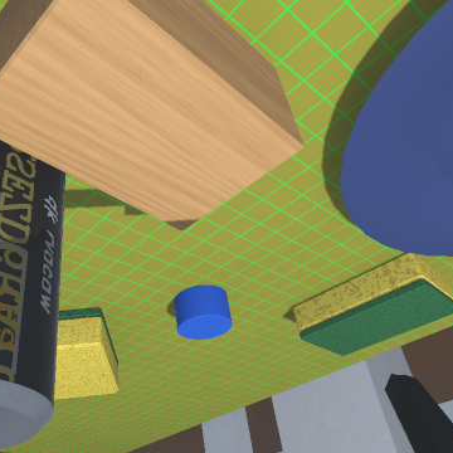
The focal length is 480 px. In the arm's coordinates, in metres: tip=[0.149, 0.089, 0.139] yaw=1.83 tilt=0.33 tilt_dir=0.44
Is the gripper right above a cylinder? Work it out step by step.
Cylinder: pixel (203, 312)
Spot straight below the gripper: (138, 150)
Gap right in the image: about 0.037 m
Gap up in the image: about -0.175 m
Image right, in the arm's axes = (cos(yaw), sin(yaw)) = (cos(1.83), sin(1.83)) = (-0.256, 0.967)
Image up, in the arm's axes = (-sin(yaw), cos(yaw)) = (-0.967, -0.256)
Move = gap right * image right + gap up * image up = 0.037 * (-0.256, 0.967) + (-0.175) * (-0.967, -0.256) = (0.160, 0.081) m
Goal = tip + move = (0.149, 0.089) + (0.160, 0.081) = (0.309, 0.170) m
Distance to move = sqrt(0.160^2 + 0.081^2) = 0.179 m
Lined up (within 0.02 m)? 0.179 >= 0.02, so no
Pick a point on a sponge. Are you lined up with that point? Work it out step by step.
Sponge: pixel (84, 355)
Spot straight below the gripper: (138, 150)
Gap right in the image: about -0.044 m
Gap up in the image: about -0.213 m
Image right, in the arm's axes = (cos(yaw), sin(yaw)) = (cos(1.83), sin(1.83)) = (-0.256, 0.967)
Image up, in the arm's axes = (-sin(yaw), cos(yaw)) = (-0.967, -0.256)
Move = gap right * image right + gap up * image up = -0.044 * (-0.256, 0.967) + (-0.213) * (-0.967, -0.256) = (0.217, 0.012) m
Goal = tip + move = (0.149, 0.089) + (0.217, 0.012) = (0.366, 0.101) m
Distance to move = sqrt(0.217^2 + 0.012^2) = 0.217 m
Lined up (within 0.02 m)? 0.217 >= 0.02, so no
